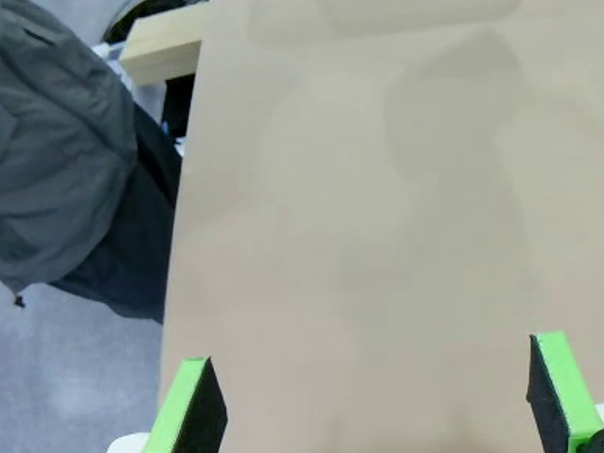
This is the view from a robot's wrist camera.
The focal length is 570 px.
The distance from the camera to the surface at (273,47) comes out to 66.1 centimeters.
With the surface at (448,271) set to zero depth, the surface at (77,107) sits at 17.0 centimeters.
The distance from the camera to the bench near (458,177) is 53.6 centimeters.
